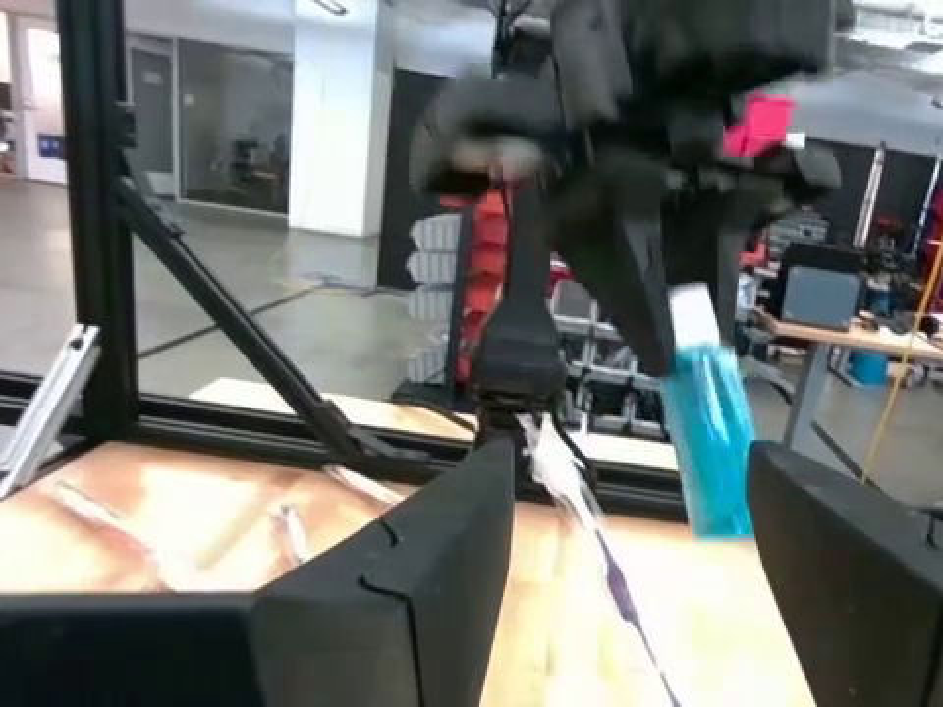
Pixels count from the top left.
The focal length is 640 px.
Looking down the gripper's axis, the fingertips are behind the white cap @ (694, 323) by 136 mm.
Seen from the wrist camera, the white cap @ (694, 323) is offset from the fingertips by 37 mm right.
